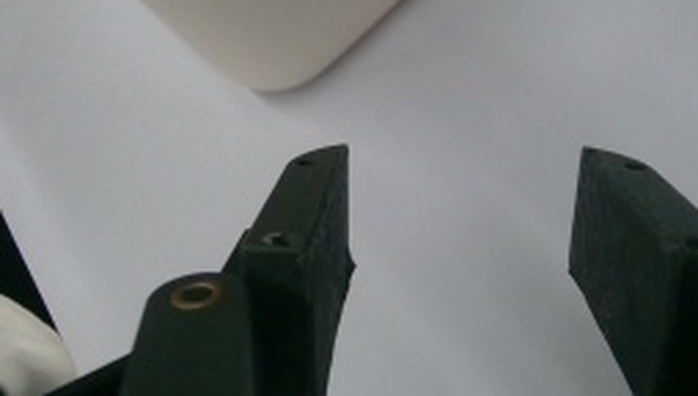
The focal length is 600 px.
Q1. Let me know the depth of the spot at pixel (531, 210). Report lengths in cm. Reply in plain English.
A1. The distance between the camera and the spot at pixel (531, 210) comes out to 20.0 cm.

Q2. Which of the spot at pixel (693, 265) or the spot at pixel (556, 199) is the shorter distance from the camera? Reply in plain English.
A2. The spot at pixel (693, 265) and the spot at pixel (556, 199) differ in depth, and the closer of them is the spot at pixel (693, 265).

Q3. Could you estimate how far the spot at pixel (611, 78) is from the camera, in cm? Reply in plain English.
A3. From the lens, the spot at pixel (611, 78) is about 20.6 cm away.

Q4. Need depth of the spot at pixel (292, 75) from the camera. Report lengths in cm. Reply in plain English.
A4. Seen from the camera, the spot at pixel (292, 75) lies at a depth of 23.8 cm.

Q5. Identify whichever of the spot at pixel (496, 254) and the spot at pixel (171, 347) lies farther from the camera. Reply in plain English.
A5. Comparing the spot at pixel (171, 347) and the spot at pixel (496, 254), the more distant object is the spot at pixel (496, 254).

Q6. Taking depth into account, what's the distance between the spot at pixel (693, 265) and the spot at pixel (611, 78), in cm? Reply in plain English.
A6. Between the spot at pixel (693, 265) and the spot at pixel (611, 78), the distance is 15.8 cm.

